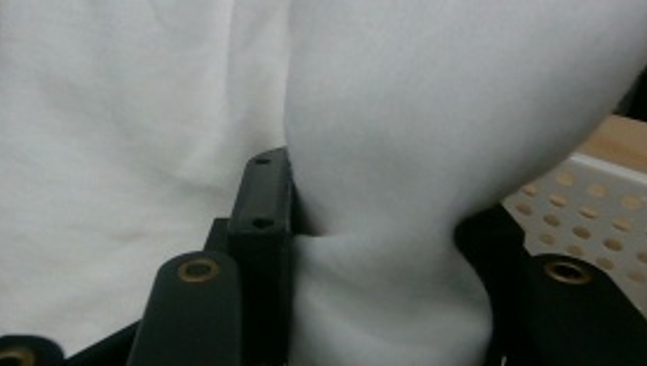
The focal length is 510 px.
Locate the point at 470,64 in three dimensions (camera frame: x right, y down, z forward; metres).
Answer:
(0.019, -0.015, 0.066)

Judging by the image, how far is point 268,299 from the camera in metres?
0.08

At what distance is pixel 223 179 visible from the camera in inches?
4.68

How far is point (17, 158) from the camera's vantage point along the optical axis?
0.14 m

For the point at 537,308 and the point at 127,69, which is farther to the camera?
the point at 127,69

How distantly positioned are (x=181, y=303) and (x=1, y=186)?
0.11 meters

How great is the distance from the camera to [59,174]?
138mm

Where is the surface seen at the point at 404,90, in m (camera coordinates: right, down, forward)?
(0.011, -0.013, 0.072)

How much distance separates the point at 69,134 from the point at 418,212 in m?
0.11

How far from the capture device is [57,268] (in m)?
0.14

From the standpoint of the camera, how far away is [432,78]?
6.9 cm

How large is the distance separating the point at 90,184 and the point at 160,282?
8.3cm

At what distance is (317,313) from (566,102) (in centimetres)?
4.5

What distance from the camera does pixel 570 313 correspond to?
2.53 inches

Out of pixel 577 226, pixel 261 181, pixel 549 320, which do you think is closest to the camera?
pixel 549 320

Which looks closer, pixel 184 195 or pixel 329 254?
pixel 329 254

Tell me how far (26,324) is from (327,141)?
10.5 cm

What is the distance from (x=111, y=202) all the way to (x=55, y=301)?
30mm

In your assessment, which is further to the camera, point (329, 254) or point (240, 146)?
point (240, 146)

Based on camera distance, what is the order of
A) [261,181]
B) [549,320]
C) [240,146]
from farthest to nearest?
[240,146] > [261,181] > [549,320]

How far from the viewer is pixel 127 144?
13.6 centimetres

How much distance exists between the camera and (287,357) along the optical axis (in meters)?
0.08

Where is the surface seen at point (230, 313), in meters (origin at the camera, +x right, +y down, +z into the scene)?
(-0.011, 0.016, 0.061)
